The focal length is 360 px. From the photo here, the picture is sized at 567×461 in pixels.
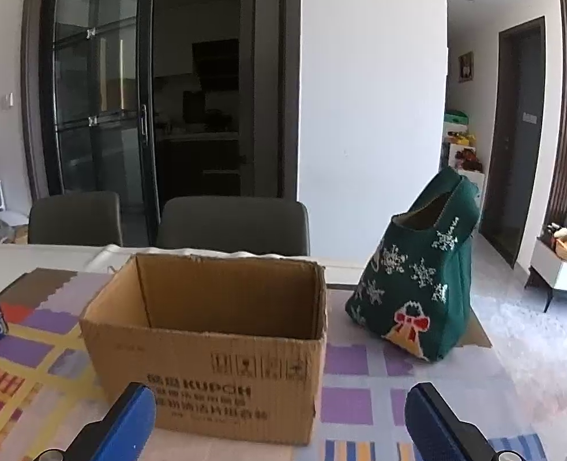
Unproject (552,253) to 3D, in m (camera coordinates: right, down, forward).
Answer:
(1.718, 0.074, 1.804)

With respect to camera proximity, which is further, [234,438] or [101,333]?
[234,438]

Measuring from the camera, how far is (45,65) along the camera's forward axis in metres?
1.52

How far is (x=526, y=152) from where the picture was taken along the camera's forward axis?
2.54 m

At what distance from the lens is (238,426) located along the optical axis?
1.021 feet

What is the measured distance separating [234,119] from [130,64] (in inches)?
79.72

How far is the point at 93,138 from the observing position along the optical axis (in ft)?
5.51

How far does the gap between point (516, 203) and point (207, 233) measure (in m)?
2.96

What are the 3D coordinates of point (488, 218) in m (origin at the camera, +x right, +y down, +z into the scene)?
(2.037, -0.186, 3.144)

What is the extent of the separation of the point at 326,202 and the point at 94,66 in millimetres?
1386

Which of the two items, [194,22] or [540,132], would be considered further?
[194,22]

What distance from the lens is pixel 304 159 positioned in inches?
56.97

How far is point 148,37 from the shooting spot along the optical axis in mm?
1443

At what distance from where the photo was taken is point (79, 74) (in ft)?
5.13

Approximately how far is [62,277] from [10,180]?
1597 millimetres

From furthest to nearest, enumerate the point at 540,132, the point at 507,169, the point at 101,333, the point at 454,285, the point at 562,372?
the point at 507,169
the point at 540,132
the point at 562,372
the point at 454,285
the point at 101,333

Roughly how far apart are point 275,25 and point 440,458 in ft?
5.44

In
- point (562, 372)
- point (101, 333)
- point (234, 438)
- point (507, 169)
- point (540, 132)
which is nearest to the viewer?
point (101, 333)

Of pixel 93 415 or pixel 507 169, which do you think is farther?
pixel 507 169

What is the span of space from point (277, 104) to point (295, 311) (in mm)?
1280

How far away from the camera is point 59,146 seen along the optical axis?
171.0 cm

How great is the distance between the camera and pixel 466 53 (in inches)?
133.12

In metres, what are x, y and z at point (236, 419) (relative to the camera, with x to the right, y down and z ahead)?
(-0.046, 0.180, 0.306)
